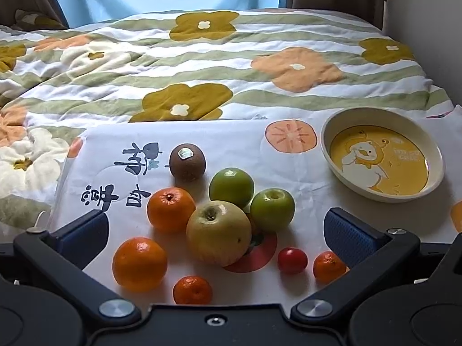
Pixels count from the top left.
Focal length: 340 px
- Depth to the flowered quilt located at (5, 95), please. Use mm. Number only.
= 987
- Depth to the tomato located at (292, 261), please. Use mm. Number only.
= 333
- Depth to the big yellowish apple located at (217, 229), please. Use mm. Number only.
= 330
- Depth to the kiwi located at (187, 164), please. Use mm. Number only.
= 437
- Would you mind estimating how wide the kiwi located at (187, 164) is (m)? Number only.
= 0.048
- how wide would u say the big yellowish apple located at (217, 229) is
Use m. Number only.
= 0.068
